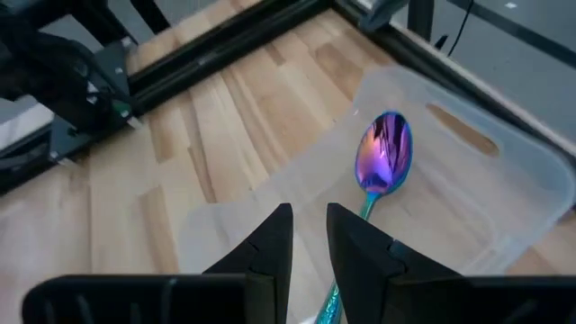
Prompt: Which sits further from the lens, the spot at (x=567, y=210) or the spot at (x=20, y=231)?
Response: The spot at (x=20, y=231).

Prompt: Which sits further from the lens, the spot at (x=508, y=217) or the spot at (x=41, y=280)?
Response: The spot at (x=41, y=280).

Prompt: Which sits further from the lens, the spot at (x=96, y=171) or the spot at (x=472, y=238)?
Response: The spot at (x=96, y=171).

